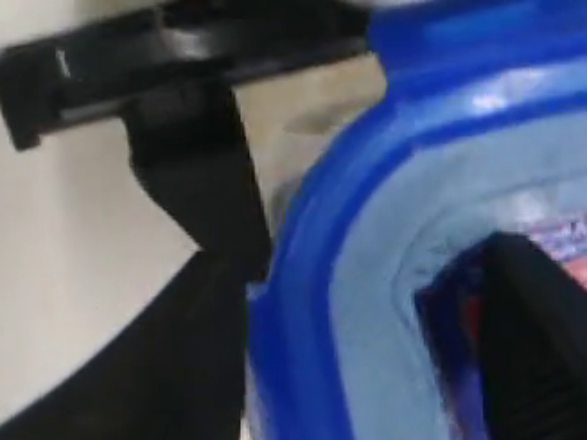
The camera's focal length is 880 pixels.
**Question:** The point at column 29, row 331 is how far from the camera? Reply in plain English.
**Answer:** I'd say 11.2 inches.

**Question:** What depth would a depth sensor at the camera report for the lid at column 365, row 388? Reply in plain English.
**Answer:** 5.0 inches, roughly.

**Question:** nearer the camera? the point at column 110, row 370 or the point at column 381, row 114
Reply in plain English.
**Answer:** Closer: the point at column 110, row 370

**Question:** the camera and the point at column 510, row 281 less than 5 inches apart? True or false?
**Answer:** true

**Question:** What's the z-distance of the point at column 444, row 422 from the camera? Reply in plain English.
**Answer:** It's 5.1 inches away.

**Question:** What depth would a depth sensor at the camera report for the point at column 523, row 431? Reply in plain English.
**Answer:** I'd estimate 4.0 inches.

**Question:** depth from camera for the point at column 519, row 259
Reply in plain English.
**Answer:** Looks like 4.2 inches.

